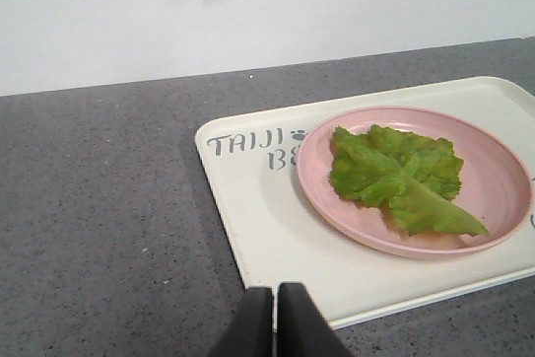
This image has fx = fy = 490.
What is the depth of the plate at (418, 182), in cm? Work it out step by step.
True span ≈ 19.4 cm
Edge pixels: (298, 156), (531, 208)
Span in pixels = √((531 − 298)² + (208 − 156)²) = 239 px
Depth = focal length × true span ÷ span in pixels = 490 × 19.4 ÷ 239 = 39.8 cm
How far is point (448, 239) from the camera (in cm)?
37.7
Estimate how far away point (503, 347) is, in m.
0.324
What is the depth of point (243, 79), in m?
0.601
